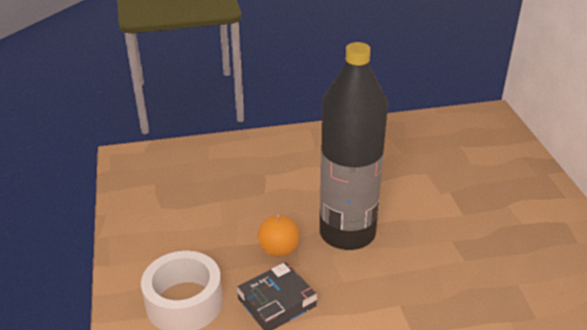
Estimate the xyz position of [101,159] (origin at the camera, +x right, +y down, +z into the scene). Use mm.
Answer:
(-332, -9, 1195)

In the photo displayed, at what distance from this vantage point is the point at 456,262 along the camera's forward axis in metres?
0.992

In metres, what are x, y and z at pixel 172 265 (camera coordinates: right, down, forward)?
(-0.166, 0.137, 0.939)

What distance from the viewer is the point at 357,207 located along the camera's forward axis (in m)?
0.963

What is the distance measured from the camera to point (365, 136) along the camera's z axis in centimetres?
89.0

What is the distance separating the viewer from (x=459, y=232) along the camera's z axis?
3.421 feet

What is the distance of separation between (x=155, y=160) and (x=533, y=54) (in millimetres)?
698

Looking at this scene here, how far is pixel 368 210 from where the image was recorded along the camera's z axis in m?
0.975

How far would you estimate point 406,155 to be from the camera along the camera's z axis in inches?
47.24

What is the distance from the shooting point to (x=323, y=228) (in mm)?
1015

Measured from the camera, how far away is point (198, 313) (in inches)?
34.75

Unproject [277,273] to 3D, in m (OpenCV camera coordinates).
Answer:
(-0.022, 0.149, 0.940)

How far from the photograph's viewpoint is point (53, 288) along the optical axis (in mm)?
2067
